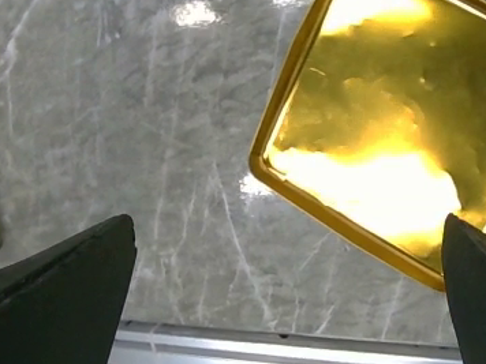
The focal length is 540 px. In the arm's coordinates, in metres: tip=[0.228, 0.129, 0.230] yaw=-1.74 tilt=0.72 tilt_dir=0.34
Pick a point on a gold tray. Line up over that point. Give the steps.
Gold tray: pixel (422, 105)
Going straight down, the gripper lands at: (436, 112)
Error right in the image ~ -0.009 m
Error up in the image ~ 0.004 m
Image right, in the arm's axes = (cos(yaw), sin(yaw)) = (cos(-1.74), sin(-1.74)) = (-0.168, -0.986)
Image up, in the arm's axes = (-sin(yaw), cos(yaw)) = (0.986, -0.168)
Move = error right * image right + error up * image up = -0.009 * (-0.168, -0.986) + 0.004 * (0.986, -0.168) = (0.005, 0.008) m
Goal = tip + move = (0.228, 0.129) + (0.005, 0.008) = (0.233, 0.137) m
Length of the move = sqrt(0.005**2 + 0.008**2) = 0.009 m
Lined up before the move (within 0.02 m)? 0.009 < 0.02, so yes
